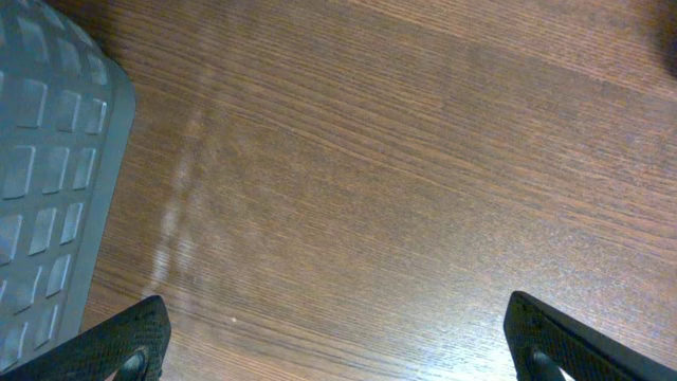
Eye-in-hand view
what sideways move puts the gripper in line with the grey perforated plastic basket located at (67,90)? Roughly 146 mm left.
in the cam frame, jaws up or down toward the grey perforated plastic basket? Direction: up.
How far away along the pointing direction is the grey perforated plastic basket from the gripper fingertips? 117 mm forward.
